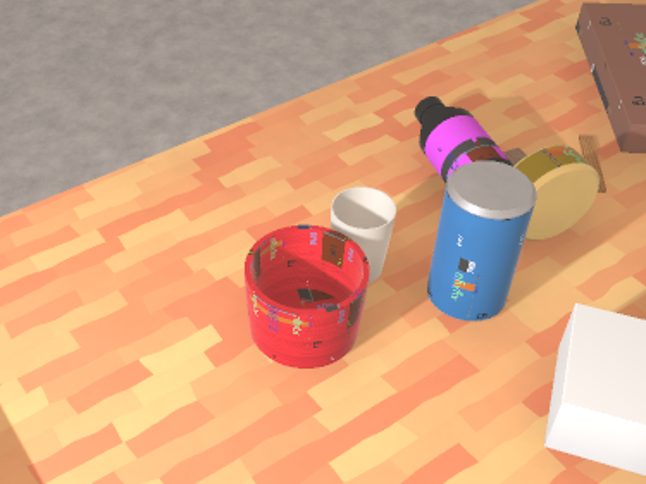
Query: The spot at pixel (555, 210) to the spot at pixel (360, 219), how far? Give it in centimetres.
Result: 17.0
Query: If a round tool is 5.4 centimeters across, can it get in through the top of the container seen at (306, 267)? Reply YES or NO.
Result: YES
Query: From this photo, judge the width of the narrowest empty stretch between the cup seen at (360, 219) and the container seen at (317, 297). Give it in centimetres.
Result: 0.9
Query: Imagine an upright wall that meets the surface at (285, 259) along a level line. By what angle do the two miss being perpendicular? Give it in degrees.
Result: 87
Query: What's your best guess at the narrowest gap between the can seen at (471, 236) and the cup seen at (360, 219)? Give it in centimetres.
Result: 3.6
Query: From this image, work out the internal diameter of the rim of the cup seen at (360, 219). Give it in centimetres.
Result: 5.1
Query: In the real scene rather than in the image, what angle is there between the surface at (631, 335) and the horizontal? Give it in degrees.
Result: 0
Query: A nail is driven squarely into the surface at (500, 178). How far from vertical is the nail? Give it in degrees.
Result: 0
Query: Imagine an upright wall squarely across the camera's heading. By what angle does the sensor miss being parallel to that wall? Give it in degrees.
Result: 44
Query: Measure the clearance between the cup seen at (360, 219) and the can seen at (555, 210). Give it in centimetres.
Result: 10.5
